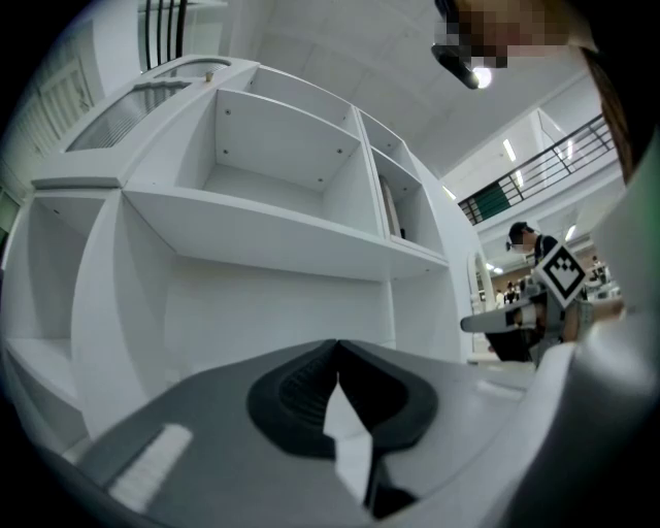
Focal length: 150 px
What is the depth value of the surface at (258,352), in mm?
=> Approximately 329 mm.
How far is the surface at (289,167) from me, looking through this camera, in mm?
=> Approximately 448 mm.
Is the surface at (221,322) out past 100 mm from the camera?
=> Yes.
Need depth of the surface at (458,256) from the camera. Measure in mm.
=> Approximately 1072 mm.
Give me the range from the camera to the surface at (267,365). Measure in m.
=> Approximately 0.067 m.
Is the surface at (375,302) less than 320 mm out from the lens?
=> No.
